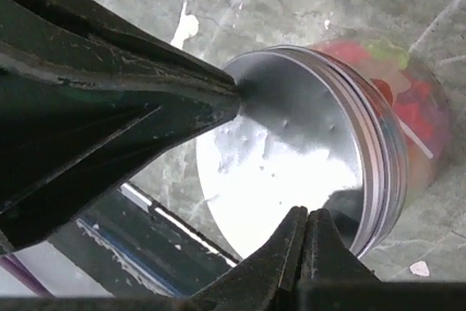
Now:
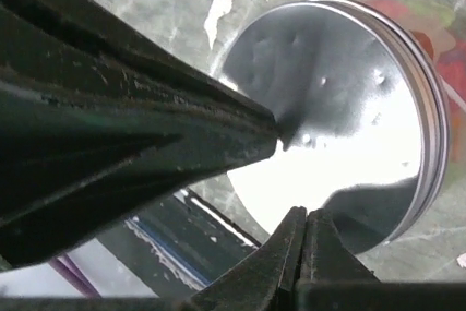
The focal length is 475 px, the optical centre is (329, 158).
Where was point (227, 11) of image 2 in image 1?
[193, 34]
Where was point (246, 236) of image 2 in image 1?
[211, 244]
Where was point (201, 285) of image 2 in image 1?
[166, 290]
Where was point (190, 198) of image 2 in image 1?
[154, 207]
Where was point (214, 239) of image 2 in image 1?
[178, 247]
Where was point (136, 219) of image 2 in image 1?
[97, 227]
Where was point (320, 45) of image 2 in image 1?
[294, 95]
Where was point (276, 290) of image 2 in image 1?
on the gripper
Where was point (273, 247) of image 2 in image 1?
on the gripper
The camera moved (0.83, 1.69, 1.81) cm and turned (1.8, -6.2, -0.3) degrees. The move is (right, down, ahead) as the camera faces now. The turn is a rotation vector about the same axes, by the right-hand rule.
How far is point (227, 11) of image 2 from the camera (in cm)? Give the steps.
Same point in image 1: (193, 34)
Lens distortion: small
Corrected for the turn = (193, 34) rotated by (-1.8, 6.2, 0.3) degrees = (249, 52)
Parallax in y = 52 - 11 = 41 px
Pixels from centre = 52 - 158 = -106 px
Depth = (focal length * move down - pixels from centre * move ahead) / parallax = (475 * 1.69 - (-106) * 1.81) / 41 = (802.75 - (-191.86)) / 41 = 994.61 / 41 = 24.3 cm
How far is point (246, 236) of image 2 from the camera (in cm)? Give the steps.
Same point in image 1: (211, 244)
Lens distortion: small
Corrected for the turn = (211, 244) rotated by (-1.8, 6.2, 0.3) degrees = (263, 257)
Parallax in y = 257 - 236 = 21 px
Pixels from centre = 257 - 158 = 99 px
Depth = (focal length * move down - pixels from centre * move ahead) / parallax = (475 * 1.69 - 99 * 1.81) / 21 = (802.75 - 179.19) / 21 = 623.56 / 21 = 29.7 cm
